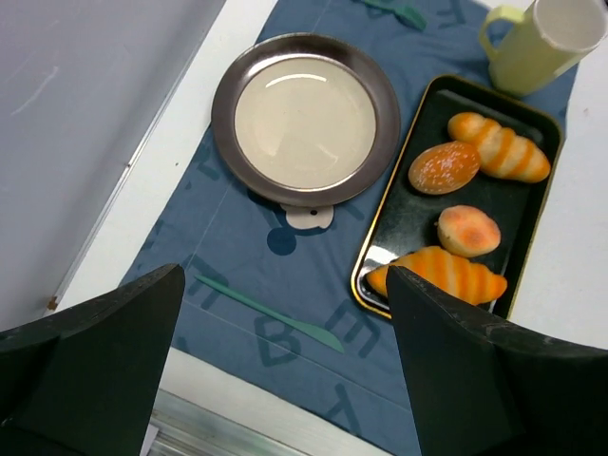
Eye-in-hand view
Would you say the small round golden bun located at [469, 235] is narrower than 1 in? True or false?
false

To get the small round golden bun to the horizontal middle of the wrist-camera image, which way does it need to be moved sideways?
left

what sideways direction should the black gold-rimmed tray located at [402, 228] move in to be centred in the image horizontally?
left

